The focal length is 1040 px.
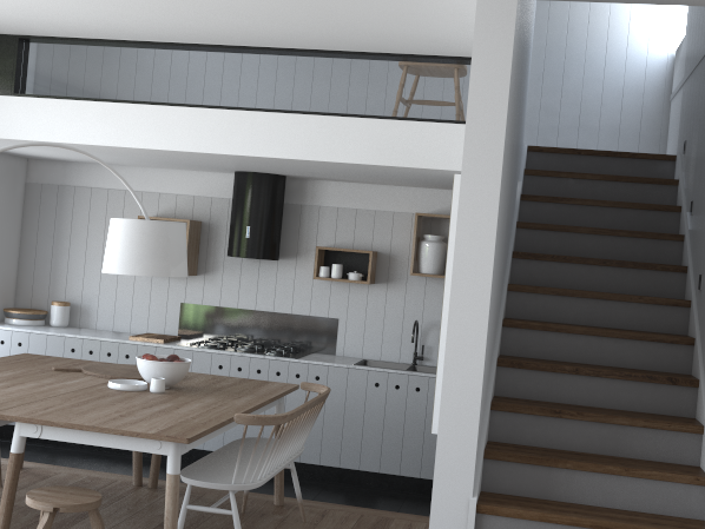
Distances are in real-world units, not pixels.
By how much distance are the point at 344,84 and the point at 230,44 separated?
0.77 meters

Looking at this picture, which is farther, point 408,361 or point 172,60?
point 408,361

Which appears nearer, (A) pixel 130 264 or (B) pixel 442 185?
(A) pixel 130 264

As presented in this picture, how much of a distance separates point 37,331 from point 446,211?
339 centimetres

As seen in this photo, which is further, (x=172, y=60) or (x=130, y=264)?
(x=172, y=60)

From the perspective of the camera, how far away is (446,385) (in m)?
4.57

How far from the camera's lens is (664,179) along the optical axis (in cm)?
679

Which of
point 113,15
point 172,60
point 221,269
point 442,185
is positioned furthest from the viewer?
point 221,269

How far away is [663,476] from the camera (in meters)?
4.68

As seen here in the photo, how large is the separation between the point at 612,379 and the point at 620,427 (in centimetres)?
34

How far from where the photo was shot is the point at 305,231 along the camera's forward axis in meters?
8.45

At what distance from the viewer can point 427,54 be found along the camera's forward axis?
6.36 meters

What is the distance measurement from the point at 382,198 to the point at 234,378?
243cm

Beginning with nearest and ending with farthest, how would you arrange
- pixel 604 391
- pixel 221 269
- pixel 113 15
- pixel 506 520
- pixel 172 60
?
pixel 506 520 < pixel 604 391 < pixel 113 15 < pixel 172 60 < pixel 221 269

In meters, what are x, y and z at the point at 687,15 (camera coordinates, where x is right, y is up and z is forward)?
(2.35, 1.75, 7.32)

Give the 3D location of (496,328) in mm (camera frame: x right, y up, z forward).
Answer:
(756, -333, 5469)

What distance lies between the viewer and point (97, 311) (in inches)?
346

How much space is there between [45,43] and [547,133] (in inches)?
149

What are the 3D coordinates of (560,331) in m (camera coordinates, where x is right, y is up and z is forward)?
(1.11, -0.36, 5.57)

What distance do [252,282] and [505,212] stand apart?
3.71 m

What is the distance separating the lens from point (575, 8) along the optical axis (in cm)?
806

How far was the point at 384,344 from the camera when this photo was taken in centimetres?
833

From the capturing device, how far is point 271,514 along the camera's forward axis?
20.5 ft
